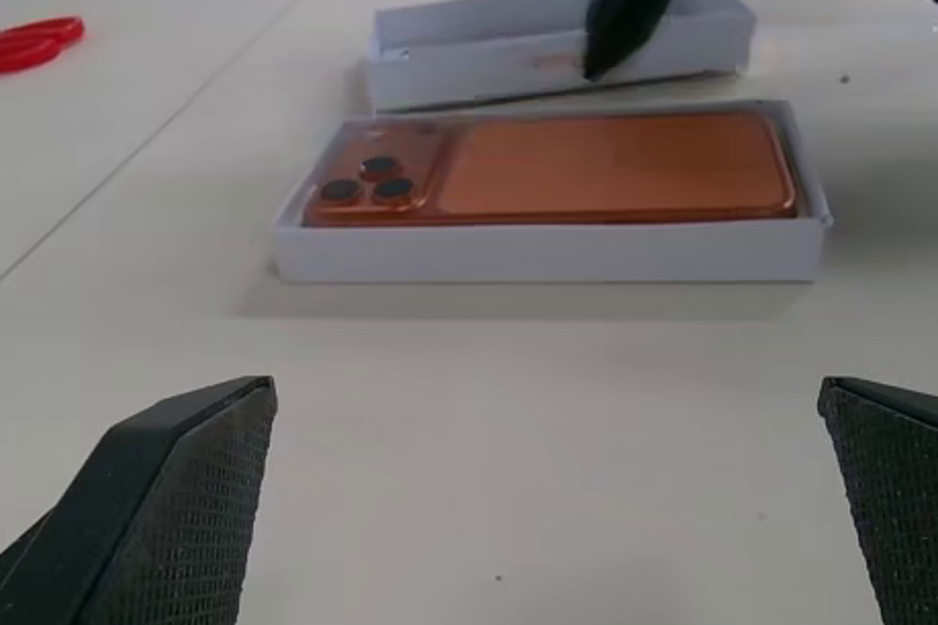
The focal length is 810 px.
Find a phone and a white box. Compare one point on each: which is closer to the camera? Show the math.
Phone: pixel (681, 166), depth: about 27.2 cm
White box: pixel (511, 43), depth: about 37.4 cm
Depths: 27.2 < 37.4
Closer: phone
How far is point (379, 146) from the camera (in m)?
0.31
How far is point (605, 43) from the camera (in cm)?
33.4
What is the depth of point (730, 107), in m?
0.31
